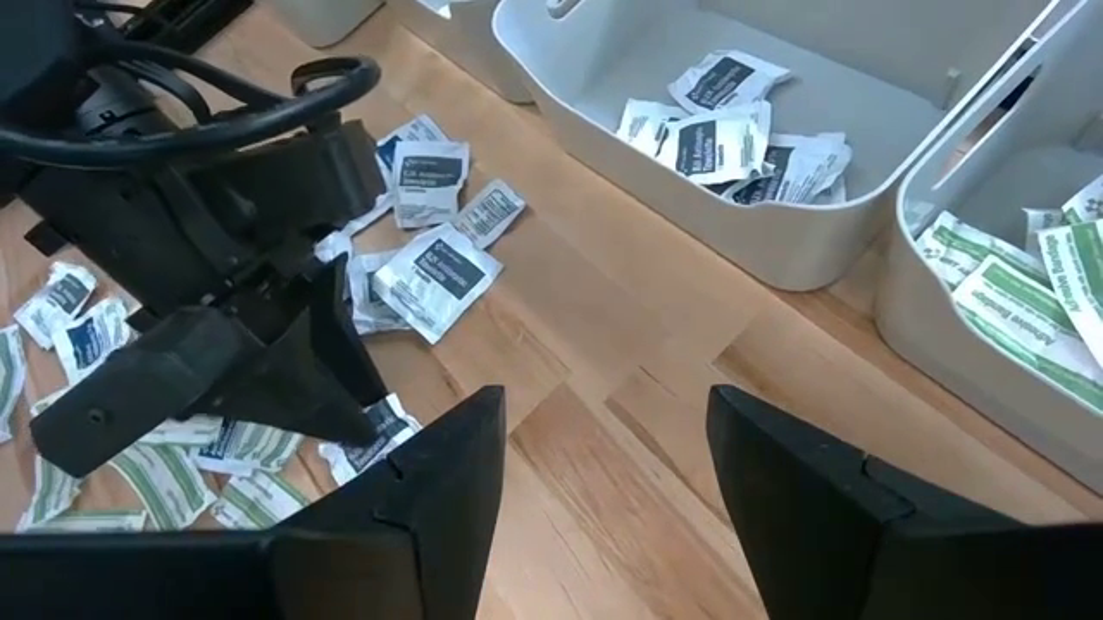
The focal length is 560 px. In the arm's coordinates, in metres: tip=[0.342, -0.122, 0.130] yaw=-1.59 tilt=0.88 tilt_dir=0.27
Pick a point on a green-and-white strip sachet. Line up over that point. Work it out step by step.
Green-and-white strip sachet: at (159, 471)
Going straight down, the gripper lands at: (695, 504)
Error right in the image ≈ -0.286 m
Error up in the image ≈ 0.026 m
Image right, in the arm's axes = (cos(yaw), sin(yaw)) = (cos(-1.59), sin(-1.59)) = (-0.019, -1.000)
Image up, in the arm's axes = (-sin(yaw), cos(yaw)) = (1.000, -0.019)
Move = error right * image right + error up * image up = -0.286 * (-0.019, -1.000) + 0.026 * (1.000, -0.019) = (0.031, 0.286) m
Target = tip + move = (0.342, -0.122) + (0.031, 0.286) = (0.373, 0.164) m
Distance to move = sqrt(0.031^2 + 0.286^2) = 0.288 m
Lined up to begin with (within 0.02 m)? 0.288 >= 0.02, so no
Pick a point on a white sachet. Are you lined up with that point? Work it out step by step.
White sachet: at (438, 274)
Going straight down, the gripper lands at: (695, 504)
Error right in the image ≈ -0.122 m
Error up in the image ≈ 0.122 m
Image right, in the arm's axes = (cos(yaw), sin(yaw)) = (cos(-1.59), sin(-1.59)) = (-0.019, -1.000)
Image up, in the arm's axes = (-sin(yaw), cos(yaw)) = (1.000, -0.019)
Move = error right * image right + error up * image up = -0.122 * (-0.019, -1.000) + 0.122 * (1.000, -0.019) = (0.124, 0.120) m
Target = tip + move = (0.342, -0.122) + (0.124, 0.120) = (0.466, -0.002) m
Distance to move = sqrt(0.124^2 + 0.120^2) = 0.173 m
Lined up (within 0.02 m)? 0.173 >= 0.02, so no
